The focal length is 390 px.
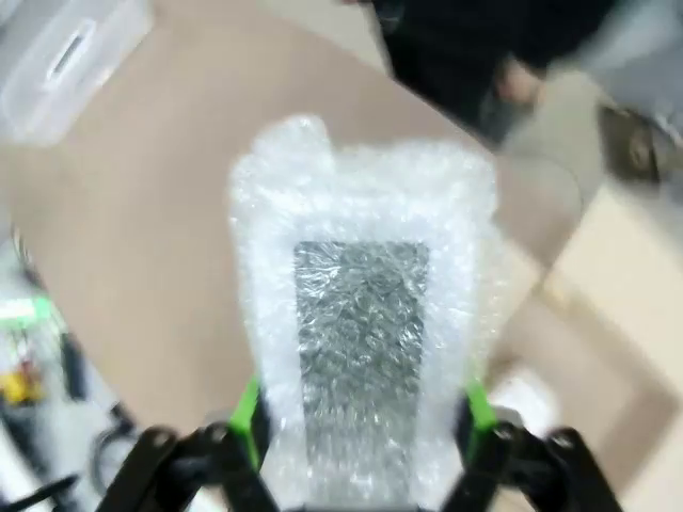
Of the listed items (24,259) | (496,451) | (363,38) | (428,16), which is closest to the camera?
(496,451)

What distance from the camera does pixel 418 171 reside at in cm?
10.4

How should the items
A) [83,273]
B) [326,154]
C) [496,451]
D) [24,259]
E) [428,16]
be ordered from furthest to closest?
1. [24,259]
2. [83,273]
3. [428,16]
4. [326,154]
5. [496,451]

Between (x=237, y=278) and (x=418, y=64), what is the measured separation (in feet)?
1.491

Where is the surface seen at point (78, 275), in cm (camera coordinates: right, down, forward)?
(-42.1, 1.6, 52.1)

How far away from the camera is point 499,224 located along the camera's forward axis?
1.419 ft

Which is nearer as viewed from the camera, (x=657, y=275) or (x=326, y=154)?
(x=326, y=154)

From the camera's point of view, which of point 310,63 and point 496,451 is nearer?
point 496,451

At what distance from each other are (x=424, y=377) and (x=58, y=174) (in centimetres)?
72.0

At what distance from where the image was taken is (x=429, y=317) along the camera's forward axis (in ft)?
0.347

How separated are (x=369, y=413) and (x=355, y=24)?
1.628m

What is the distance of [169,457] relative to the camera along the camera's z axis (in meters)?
0.086

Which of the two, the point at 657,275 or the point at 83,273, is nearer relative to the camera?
the point at 657,275

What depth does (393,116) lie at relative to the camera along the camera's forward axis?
467 mm

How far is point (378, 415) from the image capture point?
4.58 inches

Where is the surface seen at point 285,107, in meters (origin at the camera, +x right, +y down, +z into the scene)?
(-0.075, -0.214, 0.491)

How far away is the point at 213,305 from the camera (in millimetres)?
477

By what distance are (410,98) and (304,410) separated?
1.469ft

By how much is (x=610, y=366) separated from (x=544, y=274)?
0.669ft

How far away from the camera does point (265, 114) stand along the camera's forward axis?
1.621 feet

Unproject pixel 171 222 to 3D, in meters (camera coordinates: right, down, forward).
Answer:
(-0.235, -0.060, 0.500)

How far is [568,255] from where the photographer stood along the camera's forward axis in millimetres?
316

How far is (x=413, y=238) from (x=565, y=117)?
153.8 centimetres
